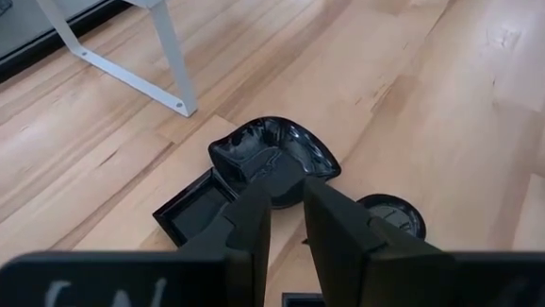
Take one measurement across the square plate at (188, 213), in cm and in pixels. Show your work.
True size ~ 5.9 cm
Opposite edges: (166, 231), (224, 184)
Size in the image = sqrt((224 - 166)**2 + (231 - 184)**2) = 75 px
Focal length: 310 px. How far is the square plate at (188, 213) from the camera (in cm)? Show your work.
Distance from the camera = focal length * true size / size in the image = 310 * 5.9 / 75 = 24.4 cm
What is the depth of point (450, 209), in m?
0.250
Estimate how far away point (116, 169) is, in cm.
28.9
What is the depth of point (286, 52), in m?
0.380
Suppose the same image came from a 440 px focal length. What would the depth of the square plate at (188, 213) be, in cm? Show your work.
Distance from the camera = focal length * true size / size in the image = 440 * 5.9 / 75 = 34.6 cm
